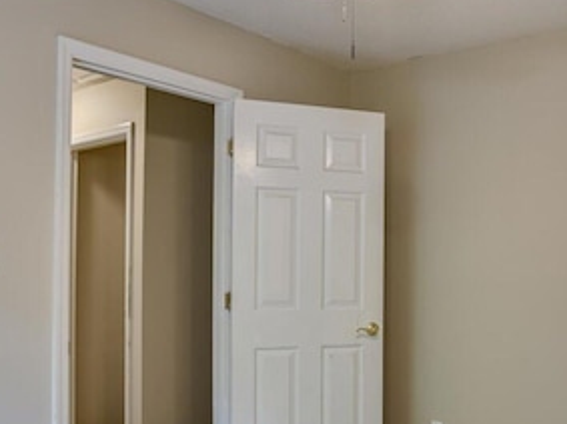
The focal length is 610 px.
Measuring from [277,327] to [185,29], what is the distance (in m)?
1.46

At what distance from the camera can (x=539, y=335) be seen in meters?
2.83

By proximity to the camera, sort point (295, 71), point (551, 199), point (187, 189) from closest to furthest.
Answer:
point (551, 199)
point (295, 71)
point (187, 189)

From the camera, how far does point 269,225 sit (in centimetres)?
310

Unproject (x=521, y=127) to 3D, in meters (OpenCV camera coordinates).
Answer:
(1.21, -0.44, 2.99)

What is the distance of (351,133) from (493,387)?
1.53 m

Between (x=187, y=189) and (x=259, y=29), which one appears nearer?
(x=259, y=29)

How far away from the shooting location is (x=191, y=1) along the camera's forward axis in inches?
117

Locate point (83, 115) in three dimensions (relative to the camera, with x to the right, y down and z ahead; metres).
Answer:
(-1.28, -0.63, 4.56)

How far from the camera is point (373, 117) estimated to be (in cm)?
325

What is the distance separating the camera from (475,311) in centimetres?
311

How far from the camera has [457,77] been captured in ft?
10.8

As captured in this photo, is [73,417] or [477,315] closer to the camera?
[477,315]

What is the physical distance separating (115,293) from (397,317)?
6.91 feet

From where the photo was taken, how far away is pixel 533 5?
2.64 m

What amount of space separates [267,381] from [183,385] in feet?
4.29

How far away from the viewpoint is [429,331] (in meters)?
3.30

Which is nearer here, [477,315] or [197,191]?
[477,315]

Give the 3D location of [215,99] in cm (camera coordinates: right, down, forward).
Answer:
(-30, -54, 317)

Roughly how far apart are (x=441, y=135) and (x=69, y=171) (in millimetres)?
1836

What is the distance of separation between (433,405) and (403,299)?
620 millimetres

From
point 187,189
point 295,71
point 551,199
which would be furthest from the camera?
point 187,189

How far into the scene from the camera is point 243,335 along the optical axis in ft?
9.96
